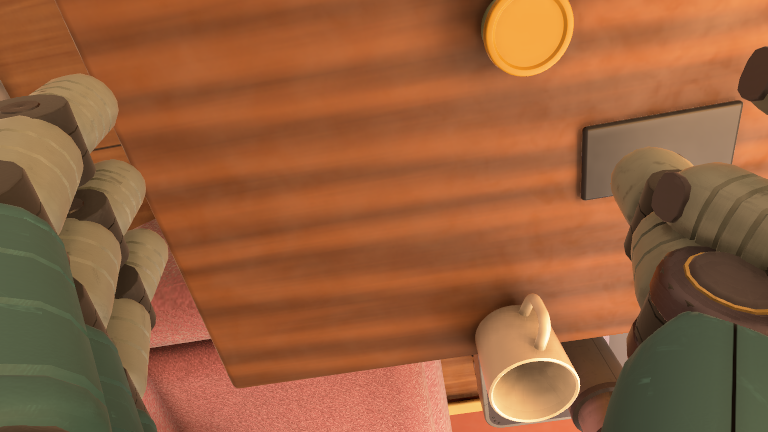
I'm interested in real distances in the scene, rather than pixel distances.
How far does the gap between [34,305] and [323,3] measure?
1.132ft

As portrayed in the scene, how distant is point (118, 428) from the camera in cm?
9.7

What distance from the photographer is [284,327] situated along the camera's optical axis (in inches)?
20.46

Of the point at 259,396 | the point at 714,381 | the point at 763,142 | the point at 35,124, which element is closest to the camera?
the point at 714,381

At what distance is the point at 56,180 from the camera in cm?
12.3

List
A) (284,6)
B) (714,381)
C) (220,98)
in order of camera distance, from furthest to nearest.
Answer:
(220,98) → (284,6) → (714,381)

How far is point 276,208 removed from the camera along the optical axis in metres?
0.45

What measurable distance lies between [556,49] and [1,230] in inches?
13.69

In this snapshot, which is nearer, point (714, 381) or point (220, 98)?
point (714, 381)

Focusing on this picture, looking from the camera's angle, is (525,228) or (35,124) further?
(525,228)

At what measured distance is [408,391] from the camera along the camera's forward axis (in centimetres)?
107.4

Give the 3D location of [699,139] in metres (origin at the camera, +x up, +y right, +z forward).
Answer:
(0.070, 0.287, 0.417)

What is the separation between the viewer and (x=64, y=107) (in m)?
0.14

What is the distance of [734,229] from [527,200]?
1.083 feet

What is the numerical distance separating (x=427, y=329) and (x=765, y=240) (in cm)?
42.9

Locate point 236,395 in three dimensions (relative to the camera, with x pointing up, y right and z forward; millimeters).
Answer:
(-416, -342, 1060)

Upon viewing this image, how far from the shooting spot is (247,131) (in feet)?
1.36

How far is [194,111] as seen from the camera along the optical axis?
0.41m

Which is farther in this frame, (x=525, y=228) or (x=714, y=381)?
(x=525, y=228)

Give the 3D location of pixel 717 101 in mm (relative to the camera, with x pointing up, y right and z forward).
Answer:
(102, 298, 409)

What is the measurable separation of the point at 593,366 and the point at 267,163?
102.0 centimetres

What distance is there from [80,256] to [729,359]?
0.18 metres

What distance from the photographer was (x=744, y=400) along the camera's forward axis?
0.298 feet
